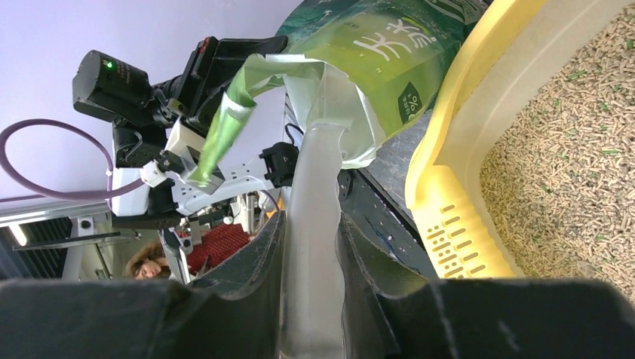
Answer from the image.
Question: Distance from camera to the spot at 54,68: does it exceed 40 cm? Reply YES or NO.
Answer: YES.

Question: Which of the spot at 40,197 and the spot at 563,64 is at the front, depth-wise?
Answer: Of the two, the spot at 40,197 and the spot at 563,64, the one nearest the camera is the spot at 563,64.

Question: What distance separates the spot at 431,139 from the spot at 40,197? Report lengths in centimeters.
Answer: The spot at 40,197 lies at a distance from the spot at 431,139 of about 99.8 cm.

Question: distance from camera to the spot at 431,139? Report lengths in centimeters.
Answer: By my estimate, the spot at 431,139 is 27.9 cm from the camera.

